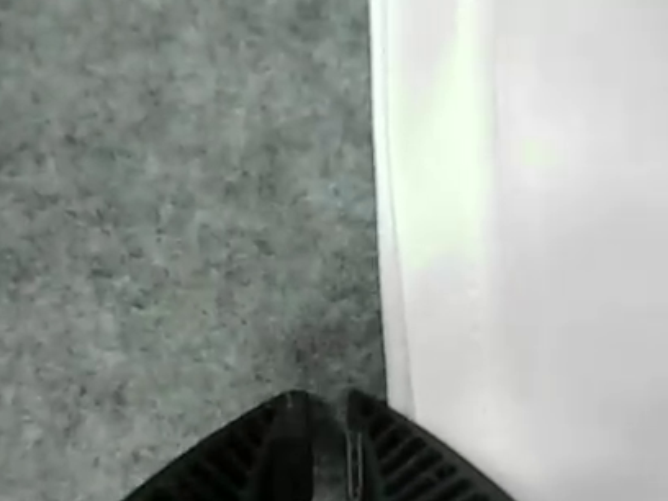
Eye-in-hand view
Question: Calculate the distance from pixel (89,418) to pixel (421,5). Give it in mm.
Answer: 83

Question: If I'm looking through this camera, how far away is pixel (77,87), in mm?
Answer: 115

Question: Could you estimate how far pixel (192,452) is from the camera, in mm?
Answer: 105

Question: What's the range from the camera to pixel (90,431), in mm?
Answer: 121

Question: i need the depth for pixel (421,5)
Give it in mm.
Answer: 113

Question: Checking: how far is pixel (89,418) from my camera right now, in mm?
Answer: 121

